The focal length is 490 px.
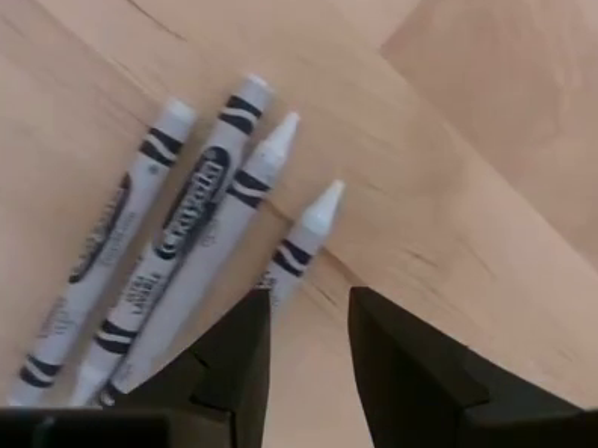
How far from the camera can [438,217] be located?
13.4cm

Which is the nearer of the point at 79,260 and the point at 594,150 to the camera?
the point at 79,260

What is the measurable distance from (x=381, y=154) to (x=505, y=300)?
56 mm

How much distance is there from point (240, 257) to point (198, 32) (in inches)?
2.20

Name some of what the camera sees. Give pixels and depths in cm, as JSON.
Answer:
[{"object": "table", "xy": [514, 174], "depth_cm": 13.7}]

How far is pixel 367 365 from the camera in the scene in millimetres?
92

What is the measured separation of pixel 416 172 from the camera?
0.13 metres

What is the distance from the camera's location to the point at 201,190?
0.11m

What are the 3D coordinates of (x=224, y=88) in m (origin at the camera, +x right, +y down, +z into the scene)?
(-0.018, -0.033, 0.118)

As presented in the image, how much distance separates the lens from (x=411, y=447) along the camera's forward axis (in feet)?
0.24

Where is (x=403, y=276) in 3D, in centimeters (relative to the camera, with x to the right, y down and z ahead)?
(2.8, 1.4, 13.4)

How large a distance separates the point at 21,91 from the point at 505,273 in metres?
0.13

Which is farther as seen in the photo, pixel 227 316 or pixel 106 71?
pixel 106 71

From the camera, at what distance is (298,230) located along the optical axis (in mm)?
121

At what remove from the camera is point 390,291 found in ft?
0.44

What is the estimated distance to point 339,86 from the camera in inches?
4.87

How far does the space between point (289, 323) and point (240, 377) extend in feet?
0.21
